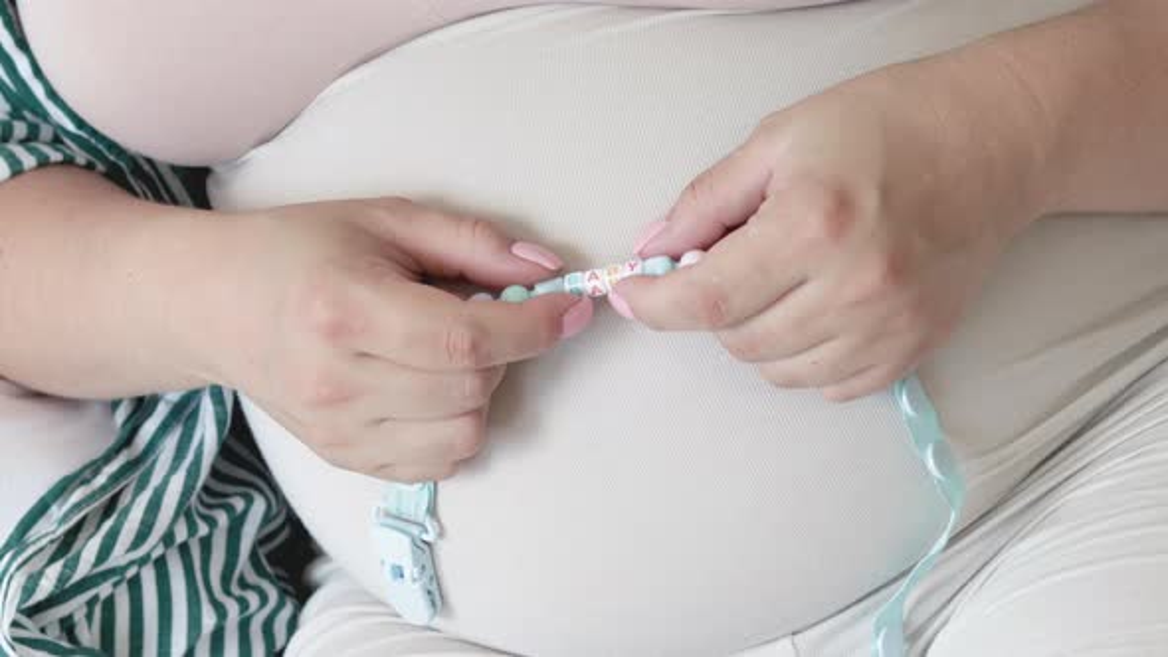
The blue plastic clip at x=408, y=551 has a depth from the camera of 62.3 centimeters.
